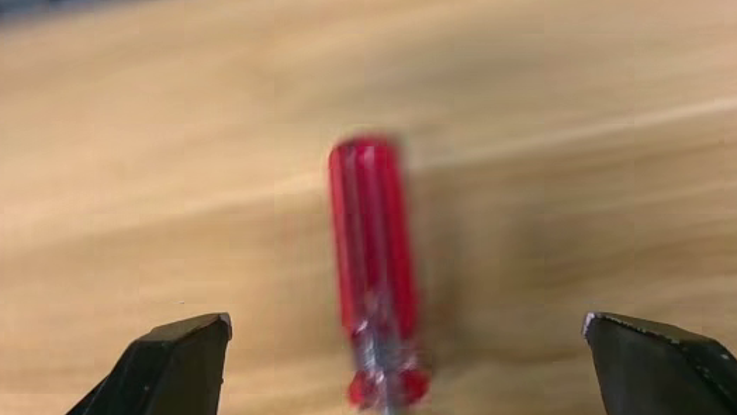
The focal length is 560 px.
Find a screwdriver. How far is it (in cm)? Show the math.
Position in the image: (379, 294)
Edges: (355, 374), (421, 367)
Size in the image = √((421 - 355)² + (374 - 367)²) = 66 px
Physical size ≈ 1.9 cm
Depth = focal length × physical size / size in the image = 560 × 1.9 / 66 = 16.1 cm
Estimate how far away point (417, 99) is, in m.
0.190
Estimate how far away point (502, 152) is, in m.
0.181
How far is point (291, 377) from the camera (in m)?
0.167
